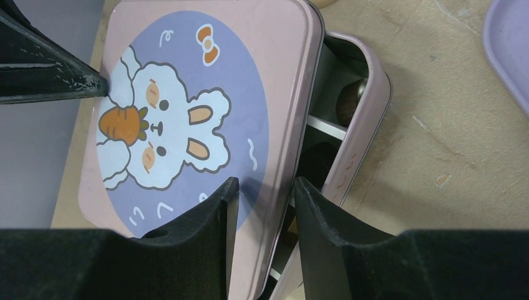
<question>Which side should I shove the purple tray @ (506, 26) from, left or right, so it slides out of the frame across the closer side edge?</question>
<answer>Left</answer>
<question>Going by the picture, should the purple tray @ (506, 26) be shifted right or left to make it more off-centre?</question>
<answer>Right</answer>
